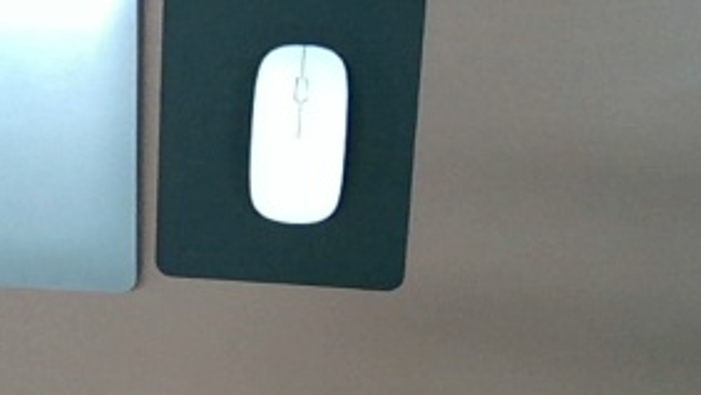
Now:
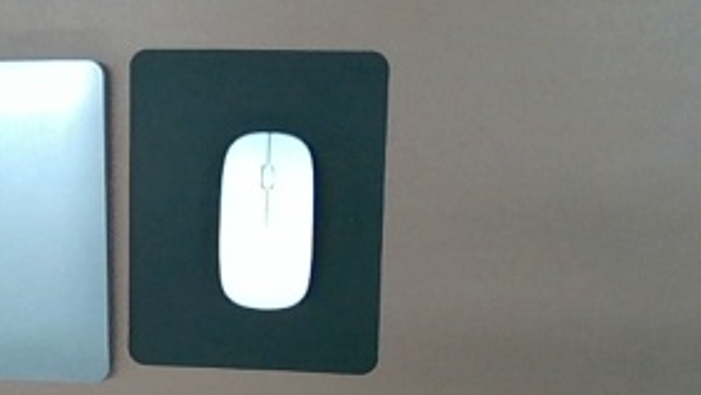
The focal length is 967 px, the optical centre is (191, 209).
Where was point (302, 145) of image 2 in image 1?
[336, 58]
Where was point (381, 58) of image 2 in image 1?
out of view
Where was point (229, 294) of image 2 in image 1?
[258, 207]
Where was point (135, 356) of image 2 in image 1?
[162, 267]
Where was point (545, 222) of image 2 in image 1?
[579, 143]
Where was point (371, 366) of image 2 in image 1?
[397, 283]
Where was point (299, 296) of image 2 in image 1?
[328, 212]
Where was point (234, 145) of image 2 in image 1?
[268, 57]
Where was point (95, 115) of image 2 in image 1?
[128, 24]
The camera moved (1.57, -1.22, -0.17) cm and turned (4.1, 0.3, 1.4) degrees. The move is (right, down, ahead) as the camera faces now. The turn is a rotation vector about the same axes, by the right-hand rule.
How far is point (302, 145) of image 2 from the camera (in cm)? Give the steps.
Same point in image 1: (336, 58)
Lens distortion: small
Without the rotation = (336, 58) rotated by (-4.1, -0.3, -1.4) degrees = (327, 125)
Disparity in x = 327 - 302 = 25 px
Pixels from centre = 327 - 191 = 136 px
Depth = (focal length * move right - pixels from centre * move ahead) / disparity = (967 * 1.57 - 136 * (-0.17)) / 25 = (1518.19 - (-23.12)) / 25 = 1541.31 / 25 = 61.7 cm
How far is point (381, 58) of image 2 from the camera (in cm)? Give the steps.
Same point in image 1: out of view, so can't triangulate
Depth by eye: about 60.4 cm
